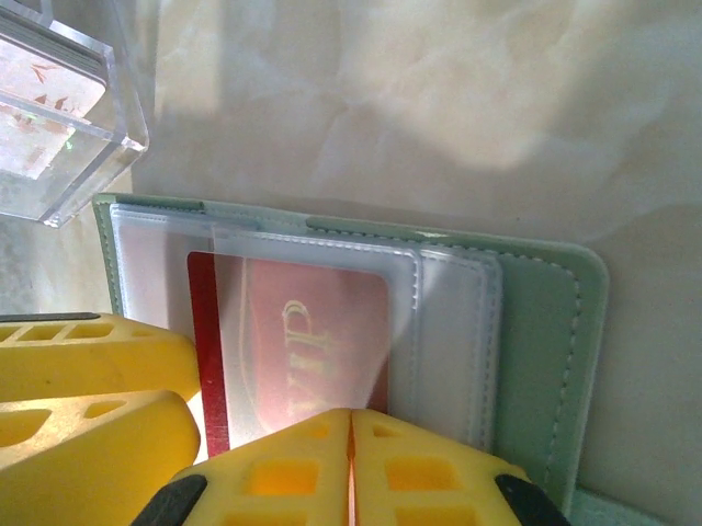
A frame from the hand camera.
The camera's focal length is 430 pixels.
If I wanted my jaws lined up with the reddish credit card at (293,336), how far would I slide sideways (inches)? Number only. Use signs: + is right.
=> -0.5
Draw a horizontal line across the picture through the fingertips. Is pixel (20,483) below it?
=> yes
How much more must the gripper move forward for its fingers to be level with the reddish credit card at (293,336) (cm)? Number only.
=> 1.2
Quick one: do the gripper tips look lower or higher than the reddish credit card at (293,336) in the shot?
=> lower
